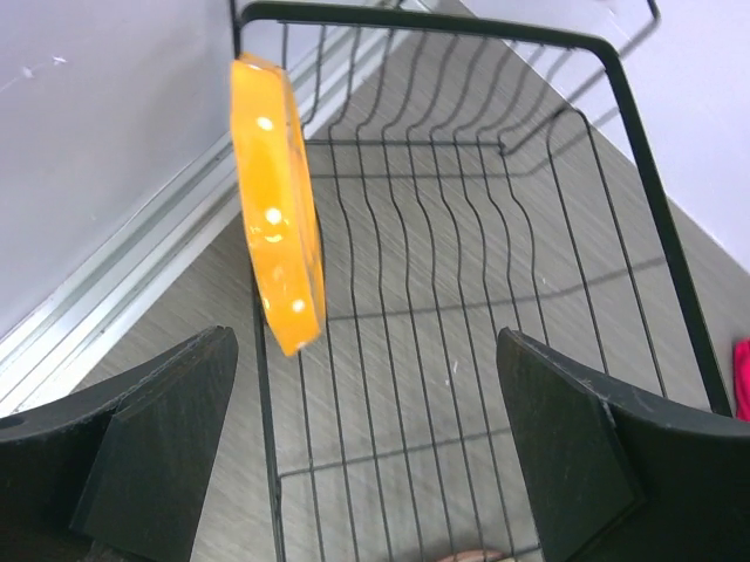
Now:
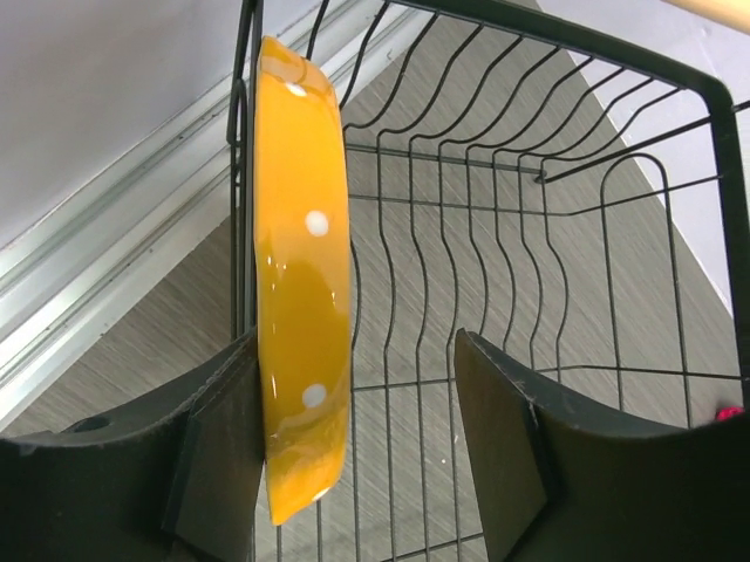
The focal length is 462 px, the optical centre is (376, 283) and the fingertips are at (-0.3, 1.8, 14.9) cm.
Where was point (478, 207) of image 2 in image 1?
[446, 175]
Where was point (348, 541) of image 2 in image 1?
[369, 443]
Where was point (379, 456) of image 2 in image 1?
[387, 375]
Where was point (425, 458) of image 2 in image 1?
[427, 377]
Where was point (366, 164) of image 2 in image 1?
[352, 155]
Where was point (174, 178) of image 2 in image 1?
[209, 187]
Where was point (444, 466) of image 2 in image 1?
[447, 386]
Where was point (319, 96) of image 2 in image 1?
[271, 71]
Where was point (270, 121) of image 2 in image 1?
[239, 93]
